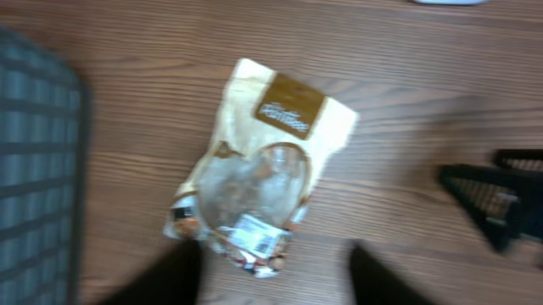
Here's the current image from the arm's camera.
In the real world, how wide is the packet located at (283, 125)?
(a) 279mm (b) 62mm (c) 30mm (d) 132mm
d
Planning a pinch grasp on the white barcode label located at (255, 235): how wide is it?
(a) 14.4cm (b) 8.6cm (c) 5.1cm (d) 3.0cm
c
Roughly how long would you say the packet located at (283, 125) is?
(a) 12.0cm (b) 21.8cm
b
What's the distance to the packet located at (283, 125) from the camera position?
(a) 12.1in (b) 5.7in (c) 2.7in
a
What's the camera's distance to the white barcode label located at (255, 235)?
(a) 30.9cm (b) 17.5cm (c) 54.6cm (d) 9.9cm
a
